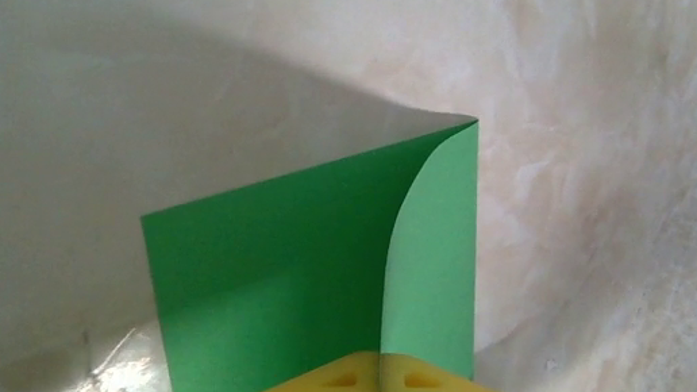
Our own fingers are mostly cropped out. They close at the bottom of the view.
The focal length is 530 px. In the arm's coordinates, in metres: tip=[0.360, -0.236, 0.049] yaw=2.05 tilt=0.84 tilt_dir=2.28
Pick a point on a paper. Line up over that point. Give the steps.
Paper: at (292, 265)
Where the gripper would land: (271, 316)
Error right in the picture ≈ 0.006 m
Error up in the picture ≈ 0.010 m
Picture right, in the arm's axes = (cos(yaw), sin(yaw)) = (cos(2.05), sin(2.05)) = (-0.461, 0.887)
Picture up, in the arm's axes = (-sin(yaw), cos(yaw)) = (-0.887, -0.461)
Move = error right × picture right + error up × picture up = 0.006 × (-0.461, 0.887) + 0.010 × (-0.887, -0.461) = (-0.012, 0.001) m
New position = tip + move = (0.360, -0.236) + (-0.012, 0.001) = (0.348, -0.235) m
Distance to move = √((-0.012)² + 0.001²) = 0.012 m
Already lined up (within 0.02 m)? 0.012 < 0.02, so yes
